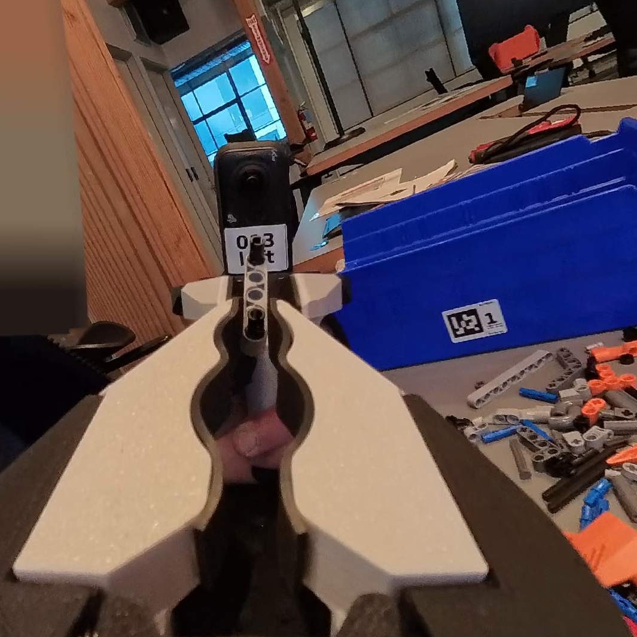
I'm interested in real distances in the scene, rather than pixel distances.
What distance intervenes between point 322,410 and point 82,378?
0.283m

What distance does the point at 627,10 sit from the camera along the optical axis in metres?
2.380

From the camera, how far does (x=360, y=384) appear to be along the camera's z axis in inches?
3.88

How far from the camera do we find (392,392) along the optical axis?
0.097 meters

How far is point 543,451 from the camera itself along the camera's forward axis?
27.8cm

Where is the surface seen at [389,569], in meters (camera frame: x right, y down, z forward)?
(0.009, 0.034, 0.064)

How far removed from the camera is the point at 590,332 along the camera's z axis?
0.377 m

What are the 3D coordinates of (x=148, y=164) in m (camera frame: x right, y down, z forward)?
(-0.271, -0.236, 0.737)

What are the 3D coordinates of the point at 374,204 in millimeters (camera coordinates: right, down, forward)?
(94, -209, 953)

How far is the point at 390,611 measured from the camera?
5.8 cm

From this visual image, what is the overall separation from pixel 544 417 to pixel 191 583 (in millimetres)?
281

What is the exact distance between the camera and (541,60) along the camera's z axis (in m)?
4.431

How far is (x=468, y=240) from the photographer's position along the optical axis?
0.359 meters

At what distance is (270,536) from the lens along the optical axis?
266 mm
